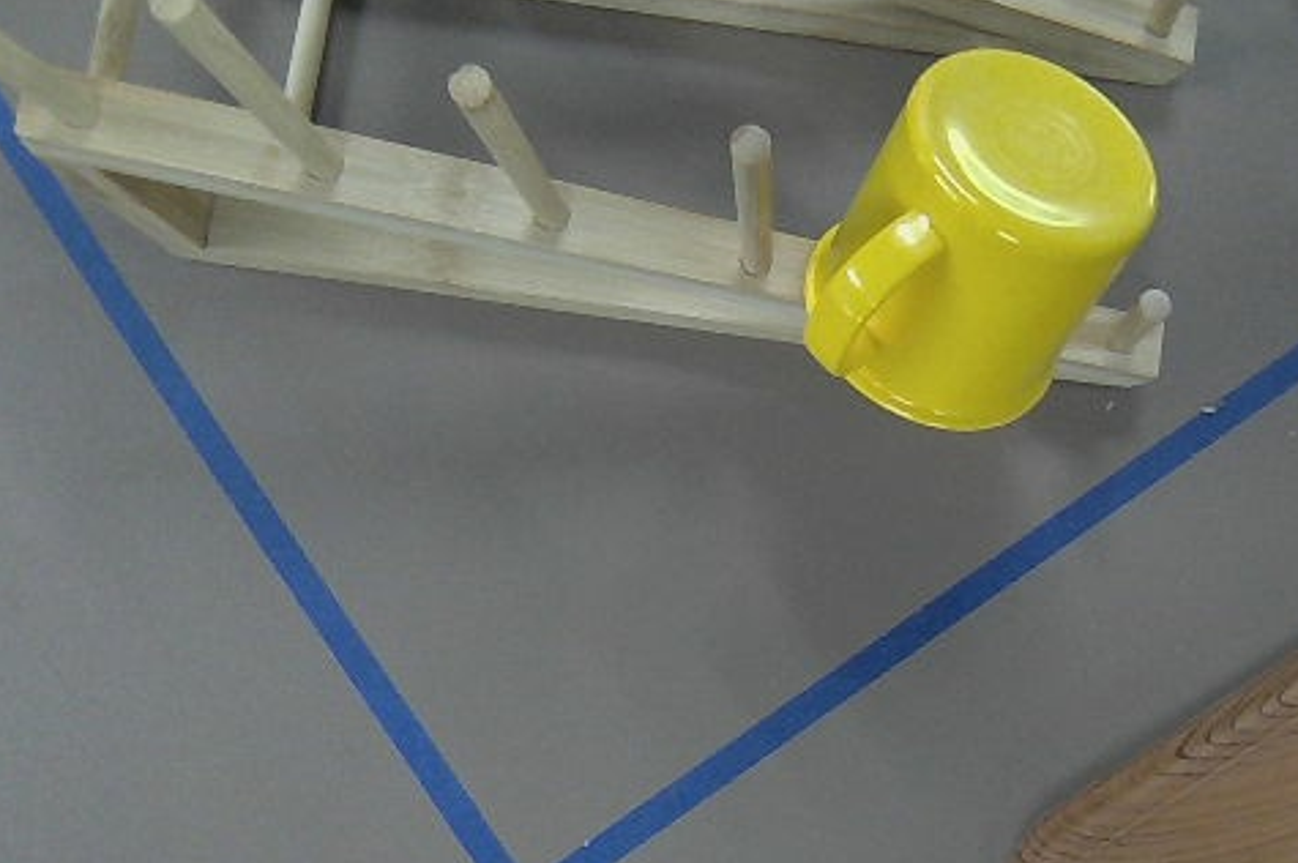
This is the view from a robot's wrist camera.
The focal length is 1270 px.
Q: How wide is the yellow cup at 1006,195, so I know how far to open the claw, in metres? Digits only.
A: 0.063
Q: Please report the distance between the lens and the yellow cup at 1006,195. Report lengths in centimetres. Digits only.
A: 29.1
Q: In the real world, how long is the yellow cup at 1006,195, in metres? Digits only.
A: 0.093
